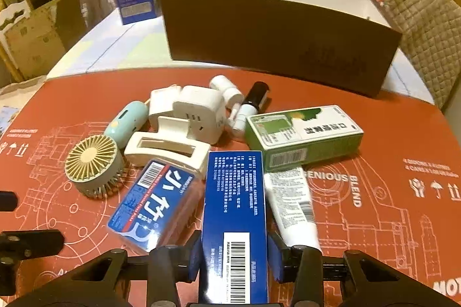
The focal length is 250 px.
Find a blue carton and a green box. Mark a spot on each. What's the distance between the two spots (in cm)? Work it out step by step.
Blue carton: pixel (234, 269), depth: about 11.7 cm
Green box: pixel (290, 138), depth: about 22.0 cm
Difference in the image plane: about 9.7 cm
Depth difference = 22.0 - 11.7 = 10.3 cm
Distance = sqrt(difference in the image plane^2 + depth difference^2) = sqrt(9.7^2 + 10.3^2) = 14.1 cm
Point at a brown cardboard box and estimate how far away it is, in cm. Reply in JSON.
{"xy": [285, 24], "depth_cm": 27.0}
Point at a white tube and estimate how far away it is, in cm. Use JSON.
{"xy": [287, 188], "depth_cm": 22.3}
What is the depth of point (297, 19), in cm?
25.8
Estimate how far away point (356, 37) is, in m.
0.250
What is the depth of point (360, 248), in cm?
20.0
